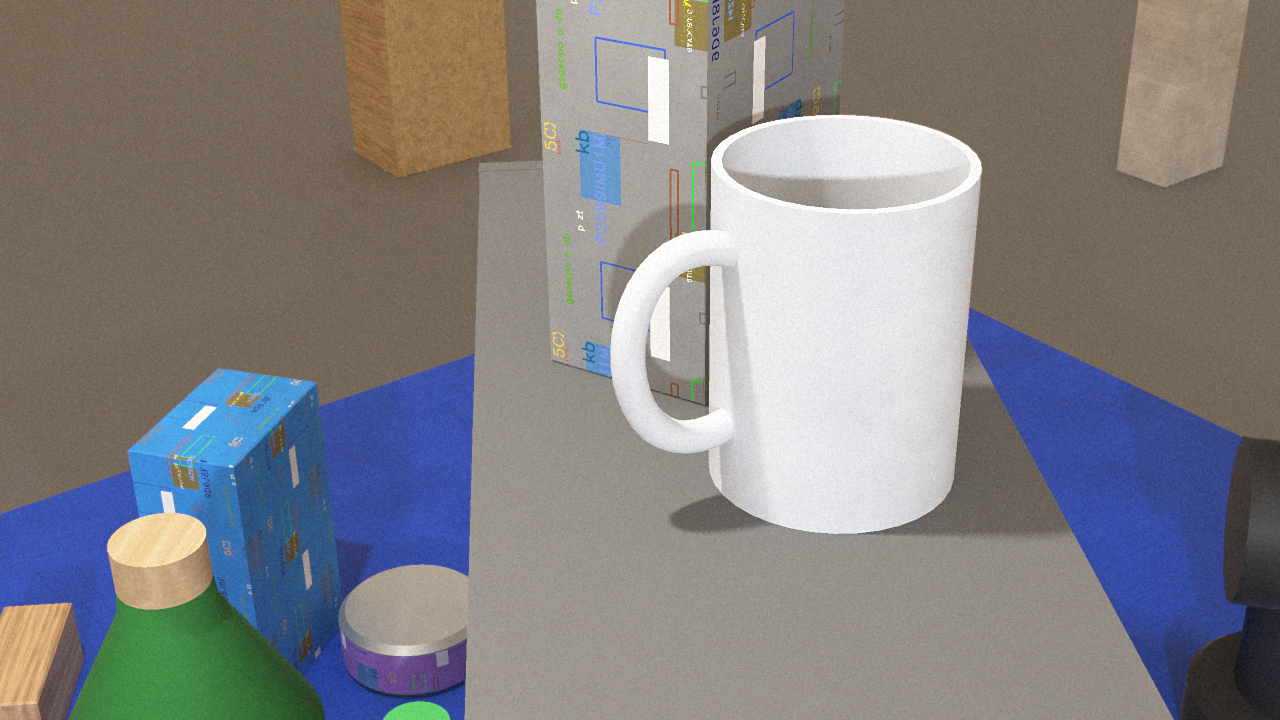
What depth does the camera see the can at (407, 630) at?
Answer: 930 mm, roughly.
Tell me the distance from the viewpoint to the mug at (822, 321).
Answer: Roughly 462 mm.
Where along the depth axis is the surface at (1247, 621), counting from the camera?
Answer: 863 mm.
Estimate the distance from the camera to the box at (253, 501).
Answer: Roughly 866 mm from the viewpoint.
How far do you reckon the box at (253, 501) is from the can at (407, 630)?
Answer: roughly 123 mm
